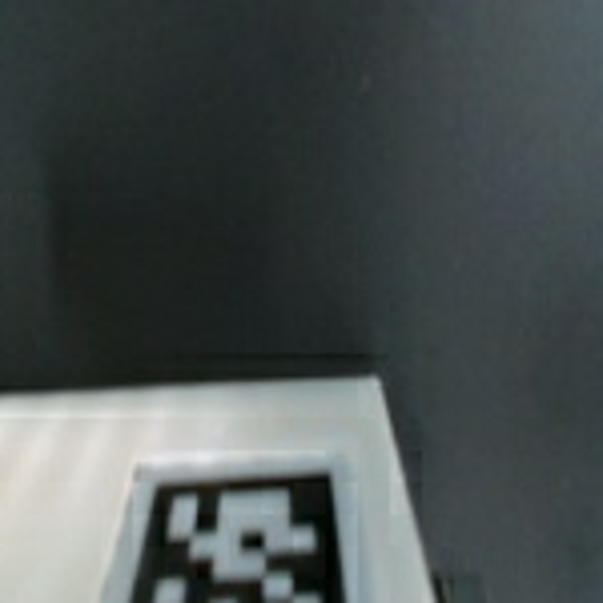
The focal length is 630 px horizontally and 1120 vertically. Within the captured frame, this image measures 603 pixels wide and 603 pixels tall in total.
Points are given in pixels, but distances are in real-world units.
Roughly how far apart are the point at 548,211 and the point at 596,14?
0.61 inches

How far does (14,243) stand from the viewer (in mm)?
85

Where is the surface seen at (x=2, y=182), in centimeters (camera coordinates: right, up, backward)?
(-3.9, 0.9, -8.3)

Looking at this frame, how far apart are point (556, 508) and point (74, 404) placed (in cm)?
6.9

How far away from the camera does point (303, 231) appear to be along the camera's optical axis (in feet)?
0.282

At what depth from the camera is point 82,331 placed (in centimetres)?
8.7

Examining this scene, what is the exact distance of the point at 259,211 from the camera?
8.5cm

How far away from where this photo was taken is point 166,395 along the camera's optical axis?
0.087 m

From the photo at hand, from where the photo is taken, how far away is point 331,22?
0.269ft

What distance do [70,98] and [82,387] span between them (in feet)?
0.073

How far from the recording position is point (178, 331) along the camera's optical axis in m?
0.087

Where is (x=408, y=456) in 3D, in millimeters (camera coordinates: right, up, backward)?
(15, -12, -91)

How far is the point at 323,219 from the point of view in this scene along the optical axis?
0.086 meters

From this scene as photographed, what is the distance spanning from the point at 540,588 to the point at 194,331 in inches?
2.18

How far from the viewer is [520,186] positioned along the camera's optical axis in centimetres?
8.6

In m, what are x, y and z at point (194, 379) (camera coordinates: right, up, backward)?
(-0.015, -0.006, -0.088)

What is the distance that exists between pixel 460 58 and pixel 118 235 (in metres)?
0.047

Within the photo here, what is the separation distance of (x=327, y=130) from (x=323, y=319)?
0.58 inches
